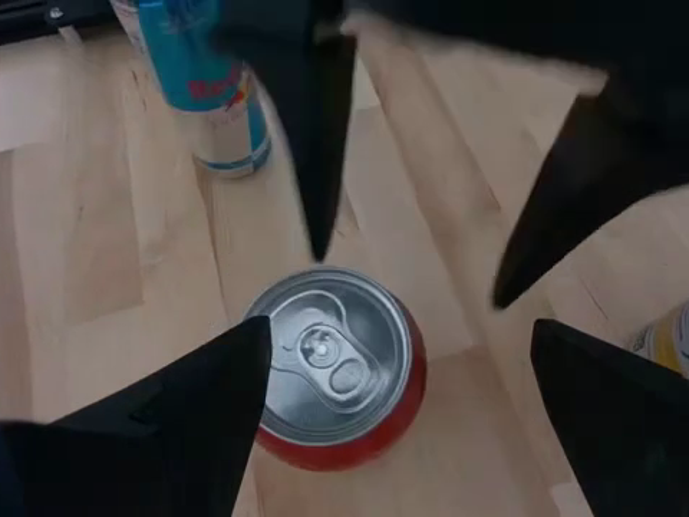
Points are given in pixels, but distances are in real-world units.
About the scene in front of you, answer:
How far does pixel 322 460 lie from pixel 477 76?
316 millimetres

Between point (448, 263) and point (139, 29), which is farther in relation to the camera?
point (448, 263)

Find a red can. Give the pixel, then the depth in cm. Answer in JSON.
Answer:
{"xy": [335, 376], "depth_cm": 13.8}

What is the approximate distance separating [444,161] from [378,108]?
68 millimetres

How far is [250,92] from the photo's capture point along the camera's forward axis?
27.8cm

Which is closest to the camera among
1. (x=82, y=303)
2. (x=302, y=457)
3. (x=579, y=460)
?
(x=579, y=460)

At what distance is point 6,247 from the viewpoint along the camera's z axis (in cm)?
31.2

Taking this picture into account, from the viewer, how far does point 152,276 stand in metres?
0.295

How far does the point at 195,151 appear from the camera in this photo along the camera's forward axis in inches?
12.03

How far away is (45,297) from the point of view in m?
0.294

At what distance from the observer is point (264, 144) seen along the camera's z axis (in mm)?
317

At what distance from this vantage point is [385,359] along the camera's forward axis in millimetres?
139

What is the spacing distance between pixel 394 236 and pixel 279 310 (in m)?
0.159

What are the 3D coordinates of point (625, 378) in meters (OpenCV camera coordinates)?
(0.046, 0.020, 0.073)

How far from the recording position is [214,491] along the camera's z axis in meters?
0.074

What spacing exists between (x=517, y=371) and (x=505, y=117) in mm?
188

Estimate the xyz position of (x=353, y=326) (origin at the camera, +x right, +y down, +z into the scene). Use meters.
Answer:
(0.003, 0.021, 0.145)

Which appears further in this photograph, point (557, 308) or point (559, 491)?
point (557, 308)
